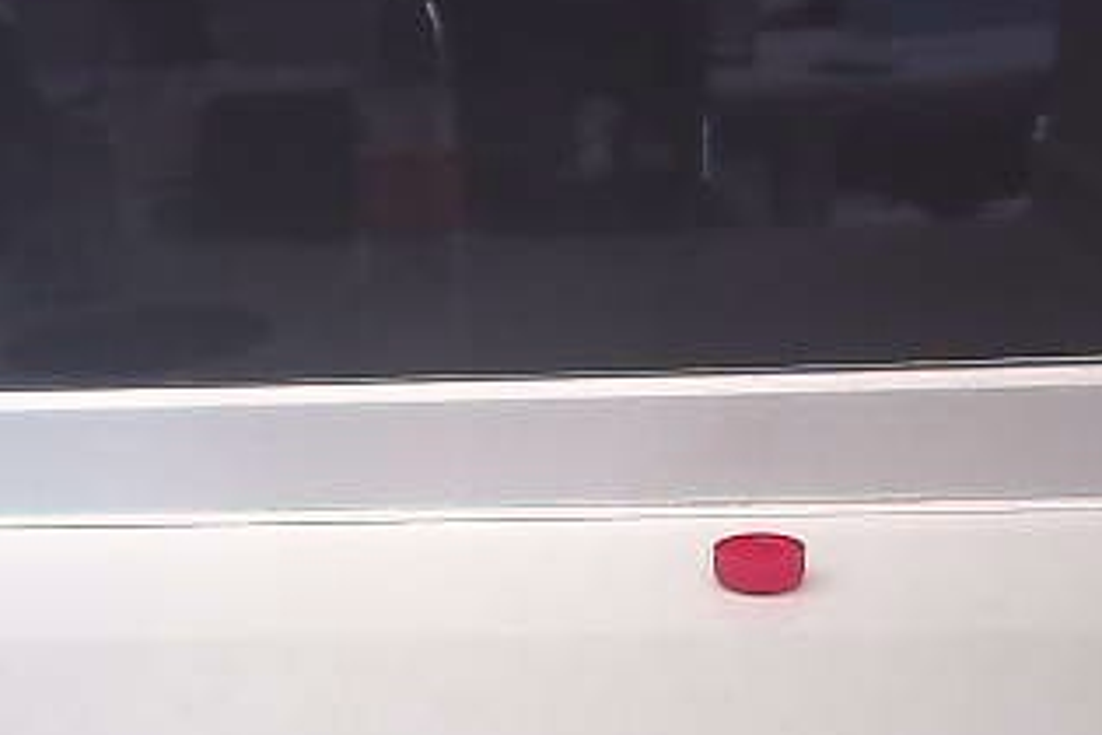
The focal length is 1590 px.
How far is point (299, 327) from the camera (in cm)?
67.1
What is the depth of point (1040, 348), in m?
0.661
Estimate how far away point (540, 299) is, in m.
0.662
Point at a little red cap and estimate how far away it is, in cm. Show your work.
Pixel: (760, 565)
Endpoints: (715, 563), (802, 563)
Size in the image = 802 - 715 = 87 px
True size ≈ 3.2 cm
Distance = focal length * true size / size in the image = 1590 * 3.2 / 87 = 58.5 cm
